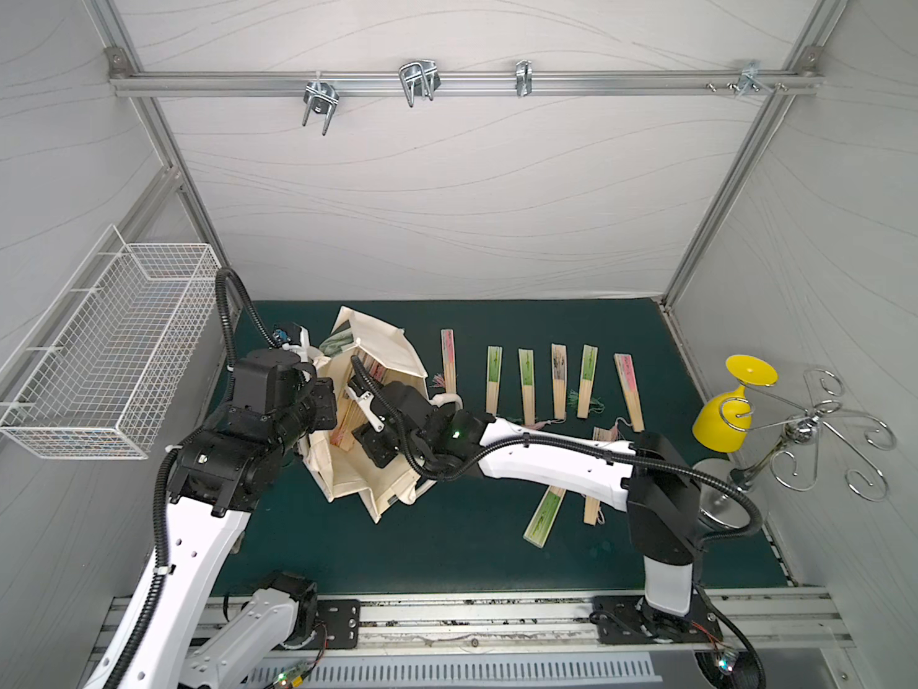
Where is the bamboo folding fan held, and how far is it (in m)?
(493, 354), 1.124 m
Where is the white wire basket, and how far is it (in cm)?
(157, 304), 79.2 cm
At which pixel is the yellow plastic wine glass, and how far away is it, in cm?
(721, 422), 68.7 cm
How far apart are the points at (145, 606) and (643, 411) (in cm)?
95.5
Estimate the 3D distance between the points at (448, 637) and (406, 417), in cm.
42.3
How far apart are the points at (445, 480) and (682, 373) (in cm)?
79.2
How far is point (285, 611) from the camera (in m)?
0.61
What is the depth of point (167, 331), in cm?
65.0
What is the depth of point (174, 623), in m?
0.38
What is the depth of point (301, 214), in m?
1.05
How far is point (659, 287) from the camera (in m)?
1.26
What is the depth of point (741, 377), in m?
0.74
